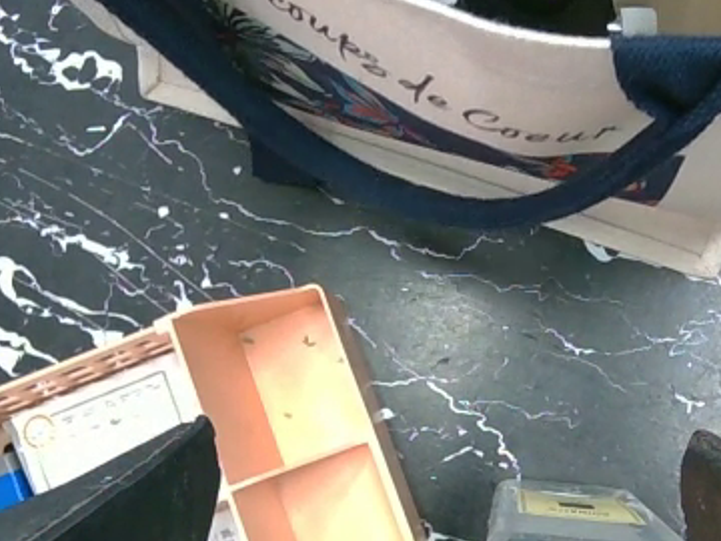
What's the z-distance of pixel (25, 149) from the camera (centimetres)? 49.3cm
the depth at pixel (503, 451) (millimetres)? 413mm
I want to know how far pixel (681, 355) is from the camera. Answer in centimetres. 40.3cm
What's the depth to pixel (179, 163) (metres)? 0.473m
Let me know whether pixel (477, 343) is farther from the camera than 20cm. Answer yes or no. Yes
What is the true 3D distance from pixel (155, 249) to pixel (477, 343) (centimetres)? 19.2cm
